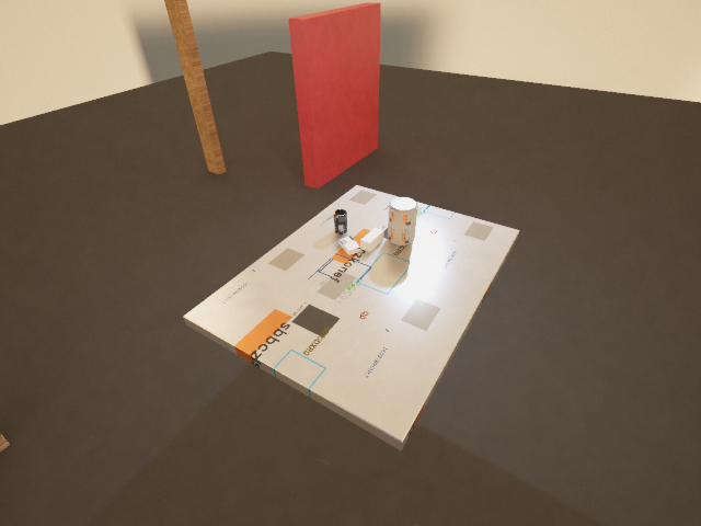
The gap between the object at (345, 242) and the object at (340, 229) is 4cm.
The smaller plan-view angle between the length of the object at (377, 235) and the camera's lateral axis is 55°.
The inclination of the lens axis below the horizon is 38°.
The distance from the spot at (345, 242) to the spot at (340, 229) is 6cm.
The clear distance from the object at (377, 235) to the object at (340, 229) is 8cm.
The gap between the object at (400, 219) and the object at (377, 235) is 1cm.
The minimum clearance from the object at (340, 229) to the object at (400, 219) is 12cm.
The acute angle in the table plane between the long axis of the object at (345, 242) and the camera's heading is 25°.
